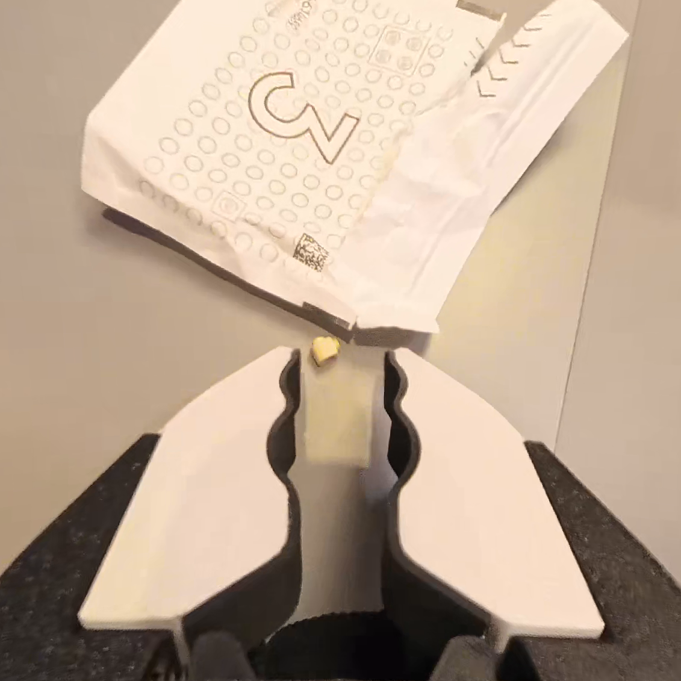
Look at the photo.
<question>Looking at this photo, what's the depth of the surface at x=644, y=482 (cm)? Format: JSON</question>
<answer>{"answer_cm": 23.2}</answer>
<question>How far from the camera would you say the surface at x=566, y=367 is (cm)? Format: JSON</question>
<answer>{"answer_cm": 17.1}</answer>
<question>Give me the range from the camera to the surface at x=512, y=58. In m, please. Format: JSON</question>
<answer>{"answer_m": 0.172}</answer>
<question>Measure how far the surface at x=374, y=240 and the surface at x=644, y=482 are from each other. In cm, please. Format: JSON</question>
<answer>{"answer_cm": 18.4}</answer>
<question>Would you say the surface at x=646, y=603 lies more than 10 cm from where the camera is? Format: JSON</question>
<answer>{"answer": false}</answer>
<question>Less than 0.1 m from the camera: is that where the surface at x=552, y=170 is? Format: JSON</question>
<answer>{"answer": false}</answer>
